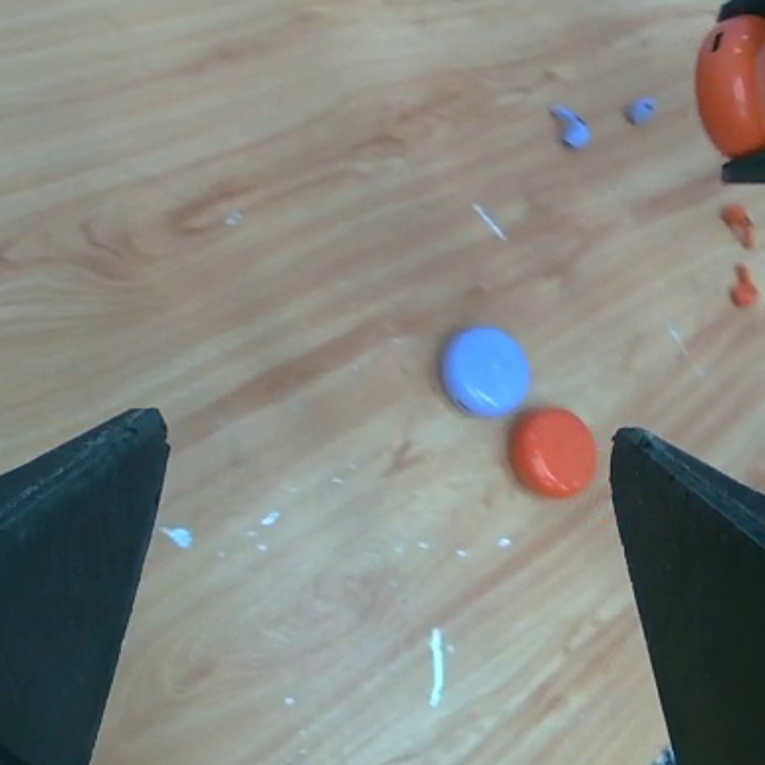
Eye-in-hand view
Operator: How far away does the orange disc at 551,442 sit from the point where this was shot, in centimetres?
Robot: The depth is 41.0 cm.
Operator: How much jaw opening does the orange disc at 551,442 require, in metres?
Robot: It measures about 0.048 m.
